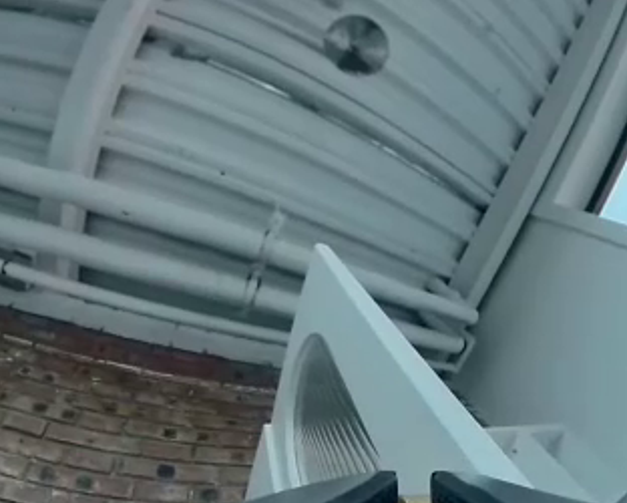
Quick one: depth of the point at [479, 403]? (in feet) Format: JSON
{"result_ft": 4.0}
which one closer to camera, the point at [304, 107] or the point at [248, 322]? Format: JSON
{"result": "point at [248, 322]"}
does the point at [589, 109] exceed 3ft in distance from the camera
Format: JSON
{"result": true}
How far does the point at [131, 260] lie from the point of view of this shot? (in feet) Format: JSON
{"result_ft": 3.0}
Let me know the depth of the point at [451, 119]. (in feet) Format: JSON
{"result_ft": 4.5}
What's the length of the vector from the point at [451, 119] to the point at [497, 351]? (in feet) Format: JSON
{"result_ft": 3.9}
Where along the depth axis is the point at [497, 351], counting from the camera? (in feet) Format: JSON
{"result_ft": 4.1}
